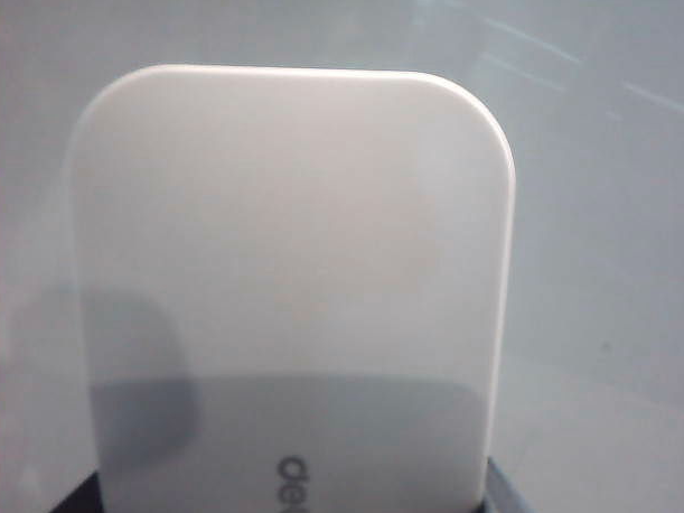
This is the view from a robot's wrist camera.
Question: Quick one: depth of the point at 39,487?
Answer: Around 29.6 centimeters.

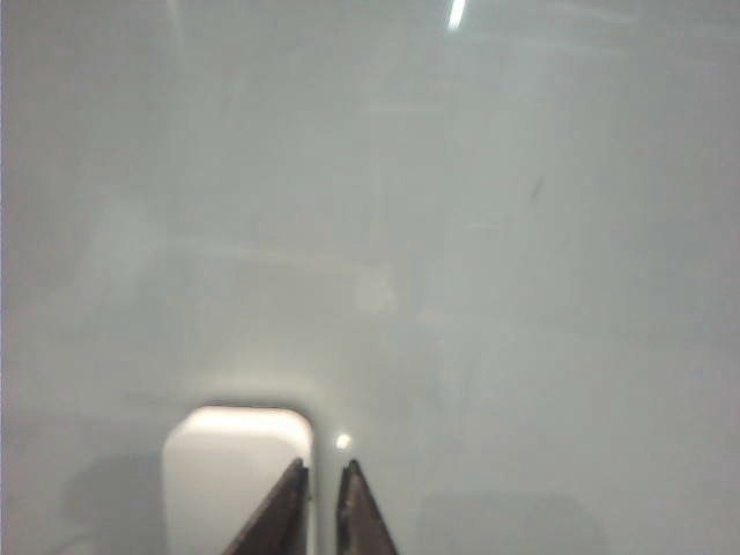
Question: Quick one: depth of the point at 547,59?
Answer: Around 19.1 centimeters.

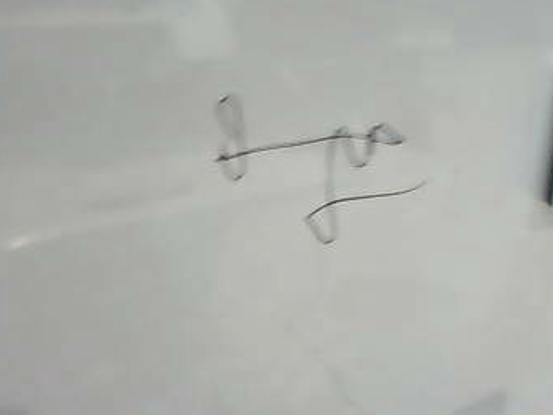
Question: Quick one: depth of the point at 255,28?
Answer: Around 38.8 centimeters.

